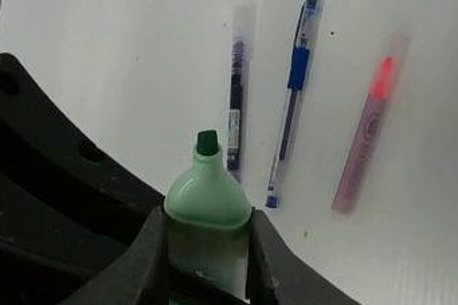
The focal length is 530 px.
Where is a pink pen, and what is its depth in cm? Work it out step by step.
Position in the image: (386, 77)
Edge pixels: (340, 212), (399, 36)
Size in the image = √((399 − 340)² + (212 − 36)²) = 186 px
True size ≈ 11.6 cm
Distance = focal length × true size ÷ size in the image = 530 × 11.6 ÷ 186 = 33.1 cm
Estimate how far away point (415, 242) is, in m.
0.30
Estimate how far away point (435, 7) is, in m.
0.31
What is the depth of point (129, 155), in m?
0.49
